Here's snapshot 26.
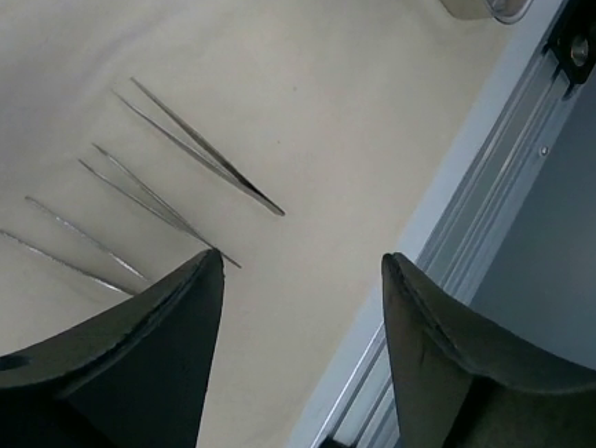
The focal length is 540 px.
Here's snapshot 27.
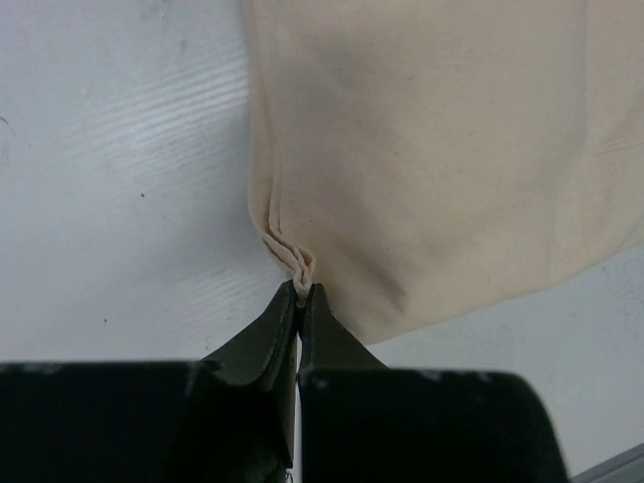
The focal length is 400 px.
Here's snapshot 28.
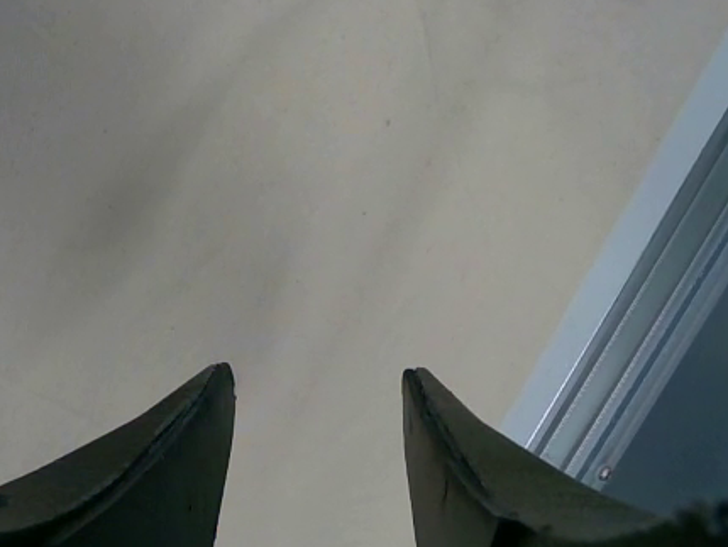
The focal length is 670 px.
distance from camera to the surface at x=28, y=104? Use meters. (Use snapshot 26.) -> I'd say 0.273 meters.
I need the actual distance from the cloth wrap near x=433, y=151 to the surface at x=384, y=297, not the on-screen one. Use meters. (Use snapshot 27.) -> The distance is about 0.081 meters.
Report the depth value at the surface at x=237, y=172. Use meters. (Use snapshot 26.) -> It's about 0.340 meters away.
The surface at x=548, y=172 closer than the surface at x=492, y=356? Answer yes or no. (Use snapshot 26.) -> no
